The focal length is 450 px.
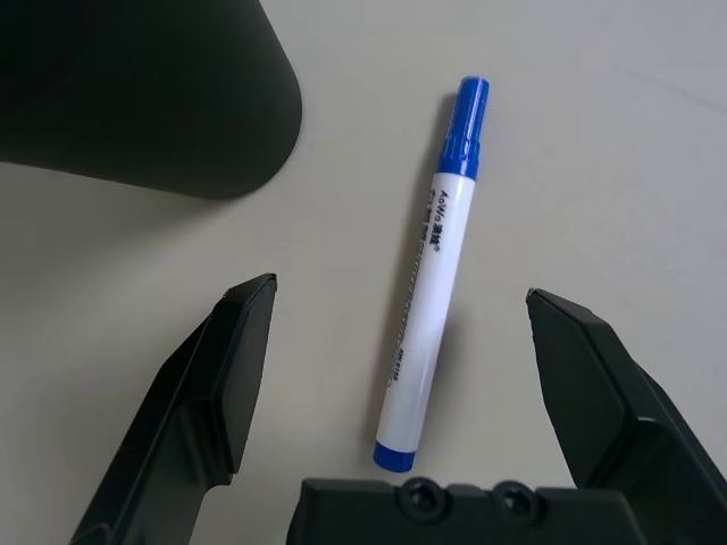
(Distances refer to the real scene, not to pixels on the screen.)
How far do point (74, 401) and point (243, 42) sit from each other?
0.148 meters

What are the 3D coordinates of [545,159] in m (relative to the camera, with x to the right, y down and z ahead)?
(0.060, -0.037, 0.147)

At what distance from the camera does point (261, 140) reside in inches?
5.30

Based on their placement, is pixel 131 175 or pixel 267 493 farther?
pixel 267 493

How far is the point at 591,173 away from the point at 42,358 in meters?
0.210

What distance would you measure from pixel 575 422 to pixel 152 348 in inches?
5.61

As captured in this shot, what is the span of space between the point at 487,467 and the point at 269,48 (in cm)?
14.8

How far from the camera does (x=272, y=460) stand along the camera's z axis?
0.162 meters

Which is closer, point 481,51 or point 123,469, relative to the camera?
point 123,469

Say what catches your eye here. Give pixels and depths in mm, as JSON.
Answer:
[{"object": "blue cap", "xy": [464, 131], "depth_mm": 144}]

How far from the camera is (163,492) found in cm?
6.9

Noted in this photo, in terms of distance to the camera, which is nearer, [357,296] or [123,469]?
[123,469]

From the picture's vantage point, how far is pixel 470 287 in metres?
0.151

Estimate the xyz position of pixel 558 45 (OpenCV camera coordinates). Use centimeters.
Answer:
(6.4, -7.4, 14.6)

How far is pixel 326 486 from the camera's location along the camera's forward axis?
0.060 m

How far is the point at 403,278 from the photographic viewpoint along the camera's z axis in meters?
0.154

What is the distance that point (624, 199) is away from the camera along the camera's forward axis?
0.474 feet

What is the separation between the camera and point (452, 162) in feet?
0.474
